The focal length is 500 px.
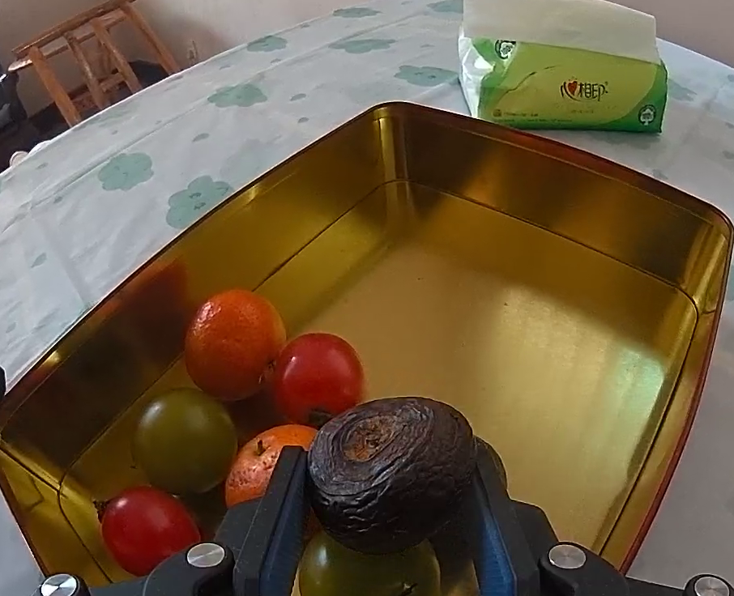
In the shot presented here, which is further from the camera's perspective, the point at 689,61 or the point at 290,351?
the point at 689,61

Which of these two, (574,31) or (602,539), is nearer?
(602,539)

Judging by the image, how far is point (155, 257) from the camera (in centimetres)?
17.2

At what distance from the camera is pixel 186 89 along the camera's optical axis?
0.441 meters

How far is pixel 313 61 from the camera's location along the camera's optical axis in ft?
1.447

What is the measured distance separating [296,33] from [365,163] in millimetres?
377

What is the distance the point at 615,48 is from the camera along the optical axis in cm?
25.8

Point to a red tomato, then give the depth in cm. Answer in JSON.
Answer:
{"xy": [318, 375], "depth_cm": 15.7}

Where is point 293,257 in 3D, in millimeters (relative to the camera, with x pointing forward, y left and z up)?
(236, 35, 19)

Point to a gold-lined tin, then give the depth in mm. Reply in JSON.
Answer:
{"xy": [544, 302], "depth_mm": 200}

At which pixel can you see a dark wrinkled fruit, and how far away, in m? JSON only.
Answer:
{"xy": [381, 456], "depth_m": 0.102}

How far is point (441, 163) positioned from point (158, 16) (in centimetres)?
232.6

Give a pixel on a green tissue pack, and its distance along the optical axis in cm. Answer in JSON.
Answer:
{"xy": [560, 75], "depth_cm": 27.0}

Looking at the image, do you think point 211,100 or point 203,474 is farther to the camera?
point 211,100

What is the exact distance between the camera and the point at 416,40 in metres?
0.451

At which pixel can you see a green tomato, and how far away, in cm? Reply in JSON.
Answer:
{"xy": [369, 593], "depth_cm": 10.4}

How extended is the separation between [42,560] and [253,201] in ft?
0.503

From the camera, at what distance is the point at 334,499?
9.8 cm

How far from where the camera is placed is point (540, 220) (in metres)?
0.227

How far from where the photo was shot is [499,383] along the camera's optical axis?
6.95 inches

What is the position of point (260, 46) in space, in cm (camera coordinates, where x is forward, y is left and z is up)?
(50.5, 12.1, 28.5)

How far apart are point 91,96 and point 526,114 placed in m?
1.355
